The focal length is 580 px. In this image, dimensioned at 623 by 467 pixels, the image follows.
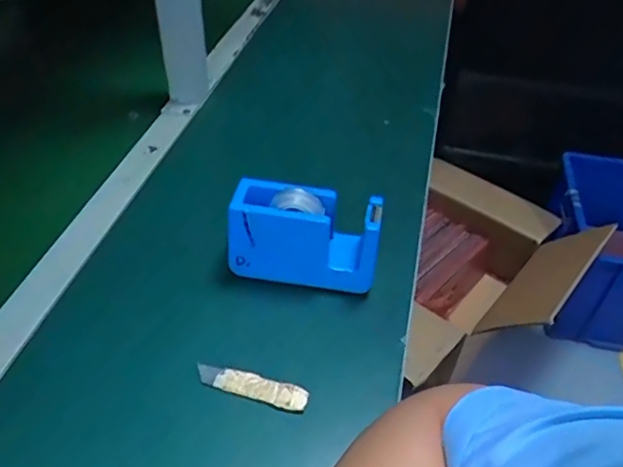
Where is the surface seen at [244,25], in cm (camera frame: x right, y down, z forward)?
(-10.8, -33.7, 94.9)

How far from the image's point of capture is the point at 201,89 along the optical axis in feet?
2.47

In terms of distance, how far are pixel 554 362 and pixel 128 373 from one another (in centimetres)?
130.9

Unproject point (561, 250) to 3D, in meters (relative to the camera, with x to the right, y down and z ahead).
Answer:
(0.521, 0.035, 1.218)

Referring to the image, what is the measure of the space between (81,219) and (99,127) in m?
0.21

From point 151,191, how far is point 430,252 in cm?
88.1

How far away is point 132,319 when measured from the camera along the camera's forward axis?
49.5cm

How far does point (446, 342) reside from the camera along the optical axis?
1.08 meters

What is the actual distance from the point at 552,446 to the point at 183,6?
0.60 m

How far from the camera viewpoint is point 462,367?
60.97 inches

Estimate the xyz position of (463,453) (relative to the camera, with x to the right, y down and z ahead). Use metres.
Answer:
(0.083, 0.121, 0.321)

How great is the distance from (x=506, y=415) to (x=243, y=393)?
20.2 centimetres

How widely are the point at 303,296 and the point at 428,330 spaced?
612mm

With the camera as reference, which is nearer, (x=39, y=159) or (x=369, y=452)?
(x=369, y=452)

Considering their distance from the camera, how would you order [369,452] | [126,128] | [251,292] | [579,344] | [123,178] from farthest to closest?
1. [579,344]
2. [126,128]
3. [123,178]
4. [251,292]
5. [369,452]

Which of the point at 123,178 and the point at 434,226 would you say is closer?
the point at 123,178

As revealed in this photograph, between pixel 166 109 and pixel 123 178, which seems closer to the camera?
pixel 123 178

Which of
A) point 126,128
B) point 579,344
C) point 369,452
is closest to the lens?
point 369,452

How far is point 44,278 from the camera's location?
53.0 centimetres

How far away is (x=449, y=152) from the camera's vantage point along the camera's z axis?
172.2 centimetres

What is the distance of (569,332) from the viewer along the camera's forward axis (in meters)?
1.42

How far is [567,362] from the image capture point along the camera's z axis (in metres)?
1.50

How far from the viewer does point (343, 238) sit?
0.53 meters
